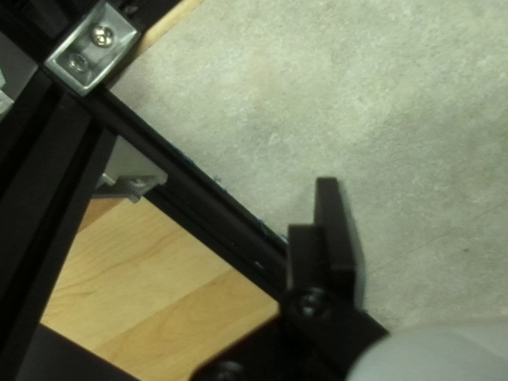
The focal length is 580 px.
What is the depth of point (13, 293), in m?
0.16
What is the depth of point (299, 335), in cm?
10.1
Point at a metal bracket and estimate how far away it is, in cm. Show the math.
Position in the image: (94, 48)
Endpoints: (64, 81), (122, 16)
Apparent size = sqrt((122 - 64)^2 + (81 - 16)^2) = 87 px
True size: about 3.4 cm
Depth = focal length * true size / apparent size = 580 * 3.4 / 87 = 22.7 cm
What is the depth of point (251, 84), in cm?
24.7
